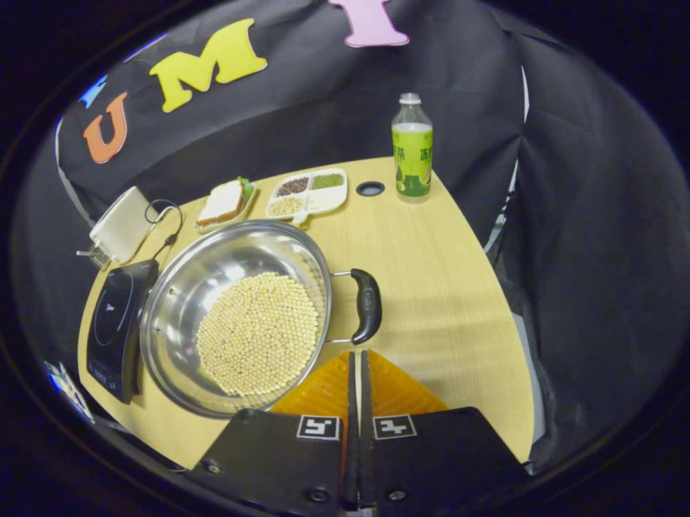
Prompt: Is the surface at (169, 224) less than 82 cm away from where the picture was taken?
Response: yes

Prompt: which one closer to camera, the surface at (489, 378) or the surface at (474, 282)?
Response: the surface at (489, 378)

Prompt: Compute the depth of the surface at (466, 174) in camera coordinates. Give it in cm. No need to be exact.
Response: 70 cm

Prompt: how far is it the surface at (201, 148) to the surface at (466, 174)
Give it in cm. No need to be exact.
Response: 89 cm

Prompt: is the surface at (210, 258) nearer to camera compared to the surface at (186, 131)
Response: yes

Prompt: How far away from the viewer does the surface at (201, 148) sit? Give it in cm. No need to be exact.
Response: 54 cm

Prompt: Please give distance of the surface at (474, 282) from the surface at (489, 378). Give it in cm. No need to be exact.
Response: 13 cm

